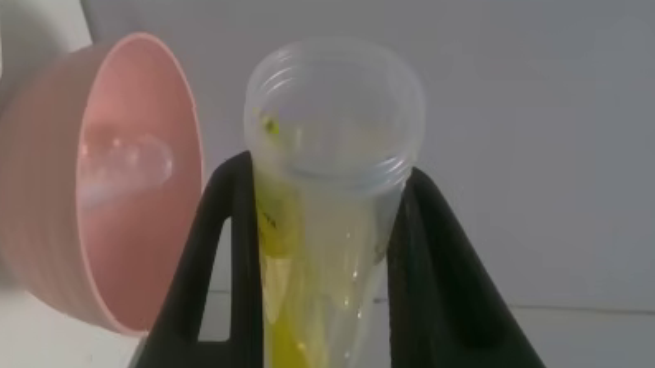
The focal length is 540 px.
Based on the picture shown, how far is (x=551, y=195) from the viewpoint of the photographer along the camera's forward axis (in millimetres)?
387

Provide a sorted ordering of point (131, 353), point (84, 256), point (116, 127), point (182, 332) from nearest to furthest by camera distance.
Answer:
point (182, 332), point (84, 256), point (116, 127), point (131, 353)

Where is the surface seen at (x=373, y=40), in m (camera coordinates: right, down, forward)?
(0.027, -0.086, 0.328)

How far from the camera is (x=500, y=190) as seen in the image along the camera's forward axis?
0.387 metres

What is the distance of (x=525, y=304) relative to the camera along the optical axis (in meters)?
0.452

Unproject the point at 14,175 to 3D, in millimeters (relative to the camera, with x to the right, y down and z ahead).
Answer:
(-124, -3, 201)

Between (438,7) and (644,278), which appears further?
(644,278)

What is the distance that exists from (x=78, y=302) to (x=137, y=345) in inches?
7.97

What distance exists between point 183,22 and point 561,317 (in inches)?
14.76

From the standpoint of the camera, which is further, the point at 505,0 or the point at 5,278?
the point at 505,0

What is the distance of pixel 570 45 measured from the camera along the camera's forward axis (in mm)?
325

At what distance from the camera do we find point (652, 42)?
32.2 cm

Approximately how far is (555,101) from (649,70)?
0.052m

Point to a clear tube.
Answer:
(122, 167)

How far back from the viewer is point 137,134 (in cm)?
30.4

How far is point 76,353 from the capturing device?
12.28 inches

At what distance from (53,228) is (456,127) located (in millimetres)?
255

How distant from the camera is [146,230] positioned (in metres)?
0.309
